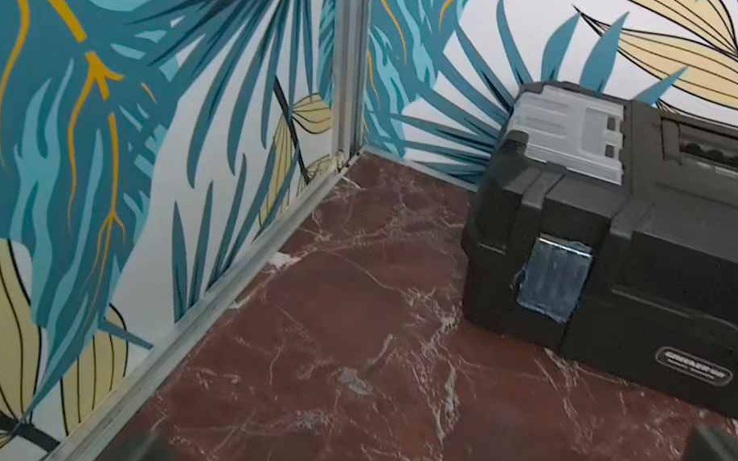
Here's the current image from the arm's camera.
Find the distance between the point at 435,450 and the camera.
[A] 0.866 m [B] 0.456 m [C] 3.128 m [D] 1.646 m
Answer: B
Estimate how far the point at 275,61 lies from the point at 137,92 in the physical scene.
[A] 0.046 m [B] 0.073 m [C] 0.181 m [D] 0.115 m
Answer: C
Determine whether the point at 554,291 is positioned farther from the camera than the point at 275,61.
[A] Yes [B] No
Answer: B
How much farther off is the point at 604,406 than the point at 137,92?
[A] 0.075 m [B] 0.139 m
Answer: A
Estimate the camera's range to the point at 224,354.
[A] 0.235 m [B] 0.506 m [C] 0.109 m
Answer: B
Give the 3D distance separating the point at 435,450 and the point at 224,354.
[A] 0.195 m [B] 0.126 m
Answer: A
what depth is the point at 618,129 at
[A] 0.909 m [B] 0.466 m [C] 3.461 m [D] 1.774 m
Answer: B
